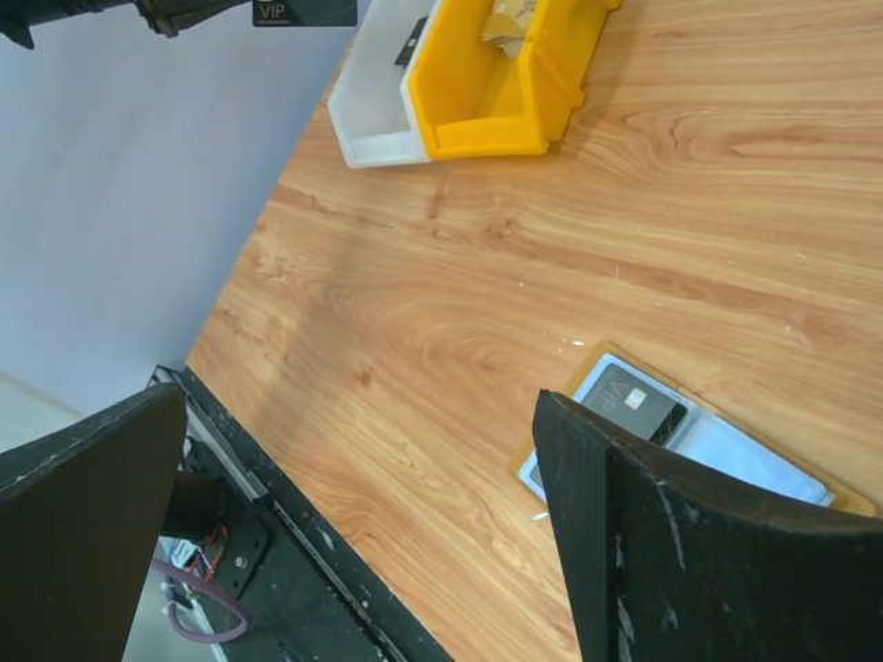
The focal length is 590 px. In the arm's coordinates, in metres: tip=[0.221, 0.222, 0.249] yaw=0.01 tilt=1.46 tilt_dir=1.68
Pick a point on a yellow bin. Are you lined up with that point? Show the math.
Yellow bin: at (494, 102)
Where the gripper would land if it went straight down: (690, 539)
Offset right in the image ≈ -0.065 m
Offset up in the image ≈ 0.381 m
Image right, in the arm's axes = (cos(yaw), sin(yaw)) = (cos(0.01), sin(0.01)) = (1.000, 0.010)
Image up, in the arm's axes = (-sin(yaw), cos(yaw)) = (-0.010, 1.000)
Move = offset right × image right + offset up × image up = -0.065 × (1.000, 0.010) + 0.381 × (-0.010, 1.000) = (-0.069, 0.380) m
New position = tip + move = (0.221, 0.222) + (-0.069, 0.380) = (0.152, 0.602) m
Length of the move = √((-0.069)² + 0.380²) = 0.386 m
Lined up (within 0.02 m)? 0.386 ≥ 0.02, so no
